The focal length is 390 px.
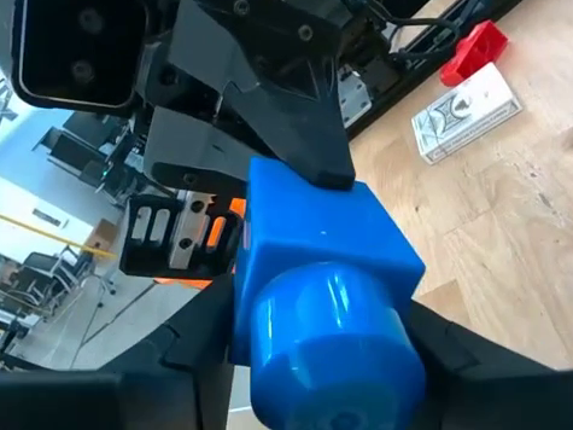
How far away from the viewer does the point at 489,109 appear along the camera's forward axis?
14.36 inches

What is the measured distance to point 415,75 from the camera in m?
0.496

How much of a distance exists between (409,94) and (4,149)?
17.072 feet

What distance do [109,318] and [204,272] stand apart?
15.075 feet

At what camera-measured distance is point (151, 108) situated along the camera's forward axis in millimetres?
155

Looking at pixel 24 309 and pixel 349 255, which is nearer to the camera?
pixel 349 255

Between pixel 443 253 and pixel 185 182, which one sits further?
pixel 443 253

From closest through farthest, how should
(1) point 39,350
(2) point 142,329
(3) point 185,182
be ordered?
1. (3) point 185,182
2. (2) point 142,329
3. (1) point 39,350

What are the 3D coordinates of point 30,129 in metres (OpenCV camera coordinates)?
(-3.055, -1.018, 4.404)

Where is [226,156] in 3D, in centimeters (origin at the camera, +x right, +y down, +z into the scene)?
(-2.0, -1.9, 12.6)

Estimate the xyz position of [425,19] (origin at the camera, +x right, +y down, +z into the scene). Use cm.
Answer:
(16.5, -23.3, 48.1)

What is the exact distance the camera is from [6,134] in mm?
4317

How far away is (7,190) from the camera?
4458 millimetres

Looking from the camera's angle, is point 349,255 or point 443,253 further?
point 443,253

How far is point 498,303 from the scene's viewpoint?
0.284 meters

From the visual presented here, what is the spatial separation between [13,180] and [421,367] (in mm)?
5470

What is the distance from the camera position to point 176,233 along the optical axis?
0.176 meters

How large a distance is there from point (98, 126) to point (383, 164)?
14.239ft

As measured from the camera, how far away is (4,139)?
431.1cm

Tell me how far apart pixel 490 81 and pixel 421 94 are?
112mm

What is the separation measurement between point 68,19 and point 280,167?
0.100m

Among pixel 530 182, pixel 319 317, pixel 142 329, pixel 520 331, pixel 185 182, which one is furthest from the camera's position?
pixel 142 329

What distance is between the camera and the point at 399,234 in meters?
0.084
